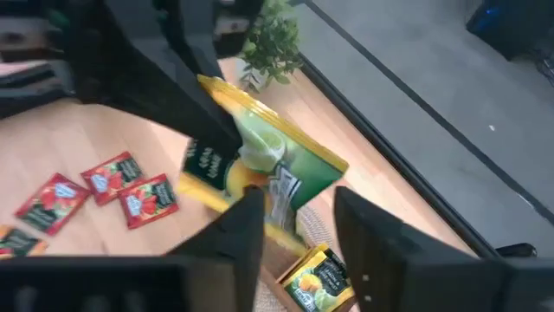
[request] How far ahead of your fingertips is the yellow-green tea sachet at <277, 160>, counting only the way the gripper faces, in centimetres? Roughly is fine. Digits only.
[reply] 1
